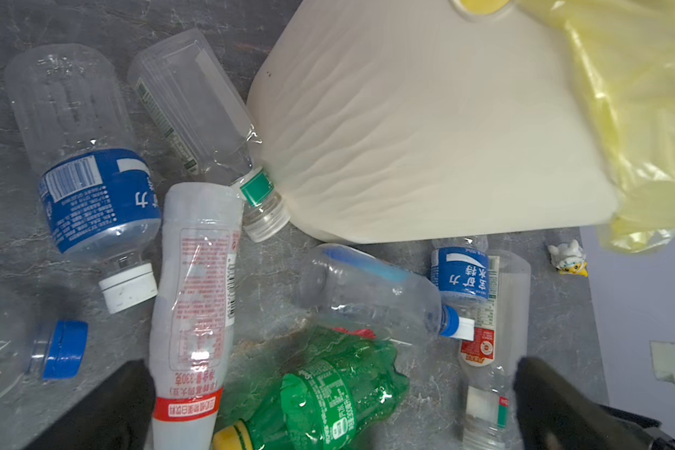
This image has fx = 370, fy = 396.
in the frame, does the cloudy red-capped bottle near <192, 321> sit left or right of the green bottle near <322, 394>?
left
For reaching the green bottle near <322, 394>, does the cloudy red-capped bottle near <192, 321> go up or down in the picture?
down
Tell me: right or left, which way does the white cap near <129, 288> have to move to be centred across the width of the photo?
right
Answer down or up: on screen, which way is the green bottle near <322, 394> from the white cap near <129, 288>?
down
